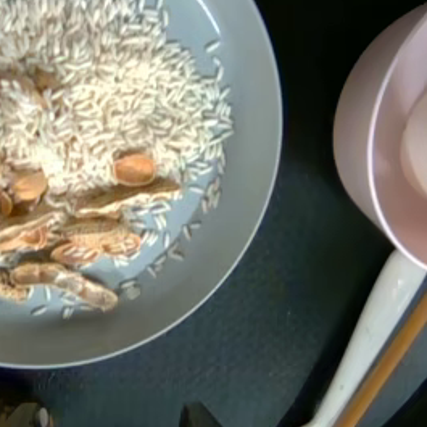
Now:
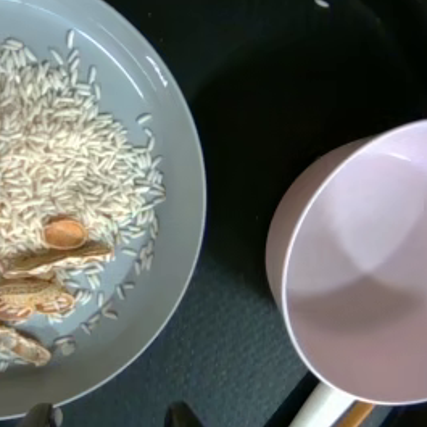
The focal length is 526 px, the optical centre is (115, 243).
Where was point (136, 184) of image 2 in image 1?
[204, 117]
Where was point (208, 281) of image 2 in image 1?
[274, 218]
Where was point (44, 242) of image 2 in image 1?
[114, 178]
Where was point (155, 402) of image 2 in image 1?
[219, 345]
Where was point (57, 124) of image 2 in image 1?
[126, 53]
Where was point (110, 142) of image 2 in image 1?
[179, 72]
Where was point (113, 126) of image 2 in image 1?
[182, 55]
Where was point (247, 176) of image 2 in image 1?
[315, 107]
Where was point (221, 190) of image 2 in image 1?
[288, 123]
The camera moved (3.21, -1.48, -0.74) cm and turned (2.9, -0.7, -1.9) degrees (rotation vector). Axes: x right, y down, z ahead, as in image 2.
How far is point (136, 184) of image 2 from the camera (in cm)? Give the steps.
In image 1: (204, 117)
Lens distortion: small
With the camera's turn undone = (204, 117) rotated by (-2.9, 0.7, 1.9) degrees = (213, 148)
Parallax in x = 213 - 136 = 77 px
Pixels from centre = 213 - 115 = 98 px
Depth = (focal length · move right - pixels from centre · move ahead) / parallax = (526 · 3.21 - 98 · (-0.74)) / 77 = (1688.46 - (-72.52)) / 77 = 1760.98 / 77 = 22.9 cm
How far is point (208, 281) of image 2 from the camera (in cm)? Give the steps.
In image 1: (274, 218)
Lens distortion: small
With the camera's turn undone = (274, 218) rotated by (-2.9, 0.7, 1.9) degrees = (281, 250)
Parallax in x = 281 - 208 = 73 px
Pixels from centre = 281 - 115 = 166 px
Depth = (focal length · move right - pixels from centre · move ahead) / parallax = (526 · 3.21 - 166 · (-0.74)) / 73 = (1688.46 - (-122.84)) / 73 = 1811.3 / 73 = 24.8 cm
